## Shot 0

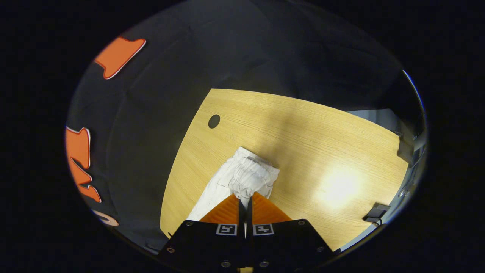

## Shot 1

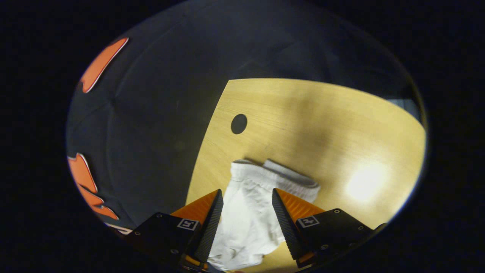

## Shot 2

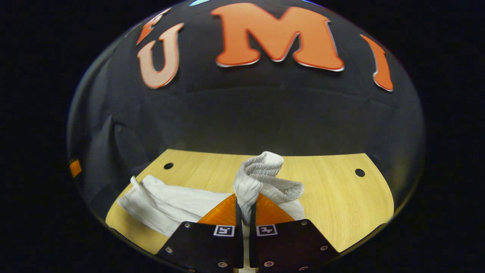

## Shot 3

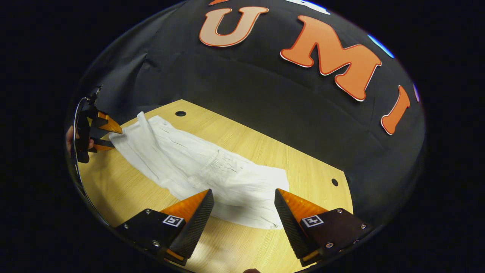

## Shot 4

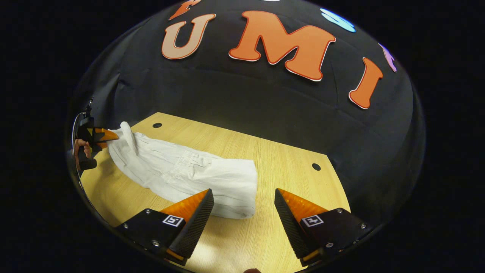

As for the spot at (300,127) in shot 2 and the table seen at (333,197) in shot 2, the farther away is the spot at (300,127) in shot 2.
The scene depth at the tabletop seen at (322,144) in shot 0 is 21.3 cm.
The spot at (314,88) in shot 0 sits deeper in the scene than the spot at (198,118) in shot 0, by 11.8 cm.
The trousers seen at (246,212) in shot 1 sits 20.0 cm from the camera.
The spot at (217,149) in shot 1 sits 31.9 cm from the camera.
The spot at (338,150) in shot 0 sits 19.1 cm from the camera.
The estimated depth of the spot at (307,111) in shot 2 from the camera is 37.1 cm.
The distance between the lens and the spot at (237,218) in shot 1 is 21.4 cm.
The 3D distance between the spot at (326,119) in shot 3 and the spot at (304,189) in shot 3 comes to 33.1 cm.
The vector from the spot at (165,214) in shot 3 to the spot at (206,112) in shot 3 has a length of 64.9 cm.
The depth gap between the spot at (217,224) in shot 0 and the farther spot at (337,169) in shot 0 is 11.4 cm.
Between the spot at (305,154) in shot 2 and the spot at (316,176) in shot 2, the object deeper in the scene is the spot at (305,154) in shot 2.
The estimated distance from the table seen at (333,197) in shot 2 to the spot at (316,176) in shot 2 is 11.0 cm.
